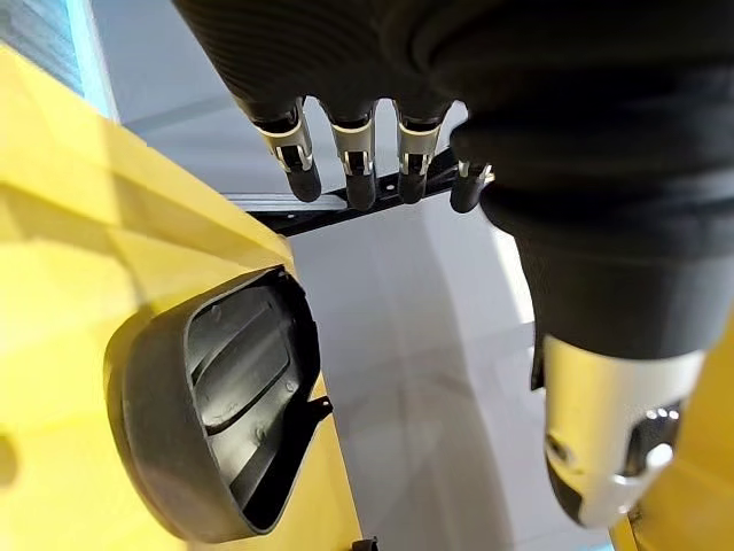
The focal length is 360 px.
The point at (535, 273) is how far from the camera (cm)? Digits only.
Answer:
6.6
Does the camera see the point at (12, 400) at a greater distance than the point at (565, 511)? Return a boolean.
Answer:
True
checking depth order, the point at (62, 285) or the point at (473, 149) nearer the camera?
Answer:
point at (473, 149)
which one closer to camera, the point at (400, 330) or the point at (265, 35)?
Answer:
point at (265, 35)
